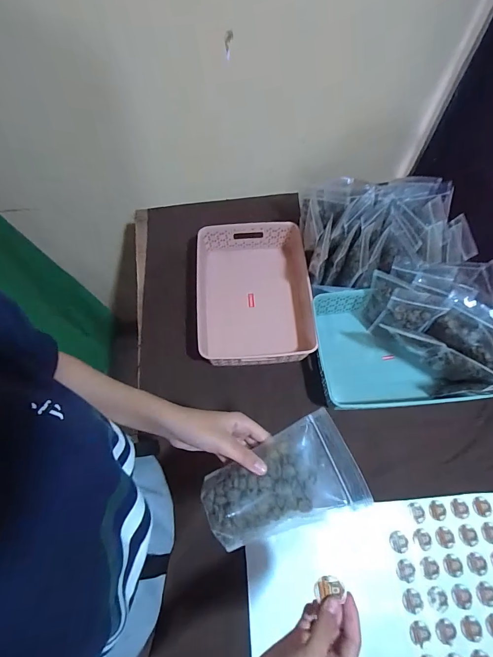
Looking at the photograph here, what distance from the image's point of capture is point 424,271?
0.60 meters

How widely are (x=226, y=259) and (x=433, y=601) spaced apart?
72.6cm

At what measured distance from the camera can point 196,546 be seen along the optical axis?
541 mm

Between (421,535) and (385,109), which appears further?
(385,109)

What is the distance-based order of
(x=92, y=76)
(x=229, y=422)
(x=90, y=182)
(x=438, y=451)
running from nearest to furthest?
(x=229, y=422), (x=438, y=451), (x=92, y=76), (x=90, y=182)

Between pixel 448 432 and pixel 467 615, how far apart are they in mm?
271

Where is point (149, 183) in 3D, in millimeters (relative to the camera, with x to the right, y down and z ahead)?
(-304, -455, 1029)

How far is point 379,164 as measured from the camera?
1004 mm

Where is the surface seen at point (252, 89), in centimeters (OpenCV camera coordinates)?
(1.5, -57.9, 79.1)

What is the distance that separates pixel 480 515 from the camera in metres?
0.55

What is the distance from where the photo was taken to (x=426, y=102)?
2.767 feet

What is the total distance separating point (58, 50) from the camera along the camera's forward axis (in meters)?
0.62

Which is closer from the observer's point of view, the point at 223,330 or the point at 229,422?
the point at 229,422

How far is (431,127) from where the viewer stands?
903 mm

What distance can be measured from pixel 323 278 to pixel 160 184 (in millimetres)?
670

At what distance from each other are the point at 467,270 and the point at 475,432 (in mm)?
299

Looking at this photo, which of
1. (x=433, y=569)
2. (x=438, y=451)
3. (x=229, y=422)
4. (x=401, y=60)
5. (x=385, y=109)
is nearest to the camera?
(x=229, y=422)

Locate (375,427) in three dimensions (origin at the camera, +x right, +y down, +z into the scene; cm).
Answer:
(24.3, 18.6, 61.7)

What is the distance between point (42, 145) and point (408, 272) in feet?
3.31

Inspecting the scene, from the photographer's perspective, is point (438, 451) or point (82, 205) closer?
point (438, 451)

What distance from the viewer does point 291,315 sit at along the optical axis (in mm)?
721

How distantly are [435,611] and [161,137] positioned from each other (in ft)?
3.82

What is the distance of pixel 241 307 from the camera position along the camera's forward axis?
2.419 ft
